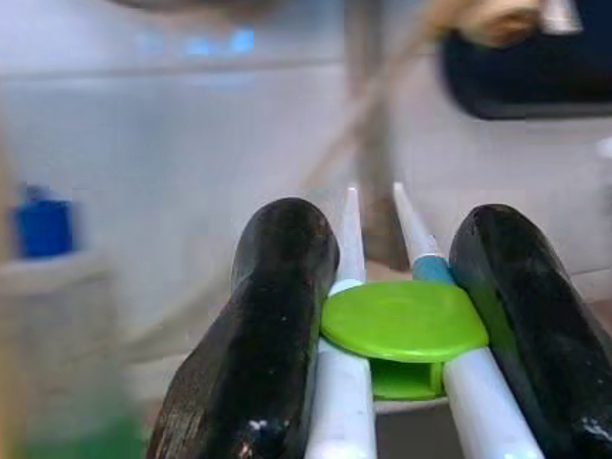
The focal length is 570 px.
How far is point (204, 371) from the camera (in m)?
0.065
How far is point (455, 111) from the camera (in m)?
0.528
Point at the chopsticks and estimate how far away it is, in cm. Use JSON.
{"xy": [347, 417], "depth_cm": 6.5}
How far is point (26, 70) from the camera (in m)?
0.418
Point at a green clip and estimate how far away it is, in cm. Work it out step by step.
Pixel: (404, 320)
Opposite edges: (327, 340), (488, 340)
Size in the image = 488 − 327 = 161 px
Actual size ≈ 2.2 cm
Distance = focal length × actual size ÷ size in the image = 570 × 2.2 ÷ 161 = 7.8 cm
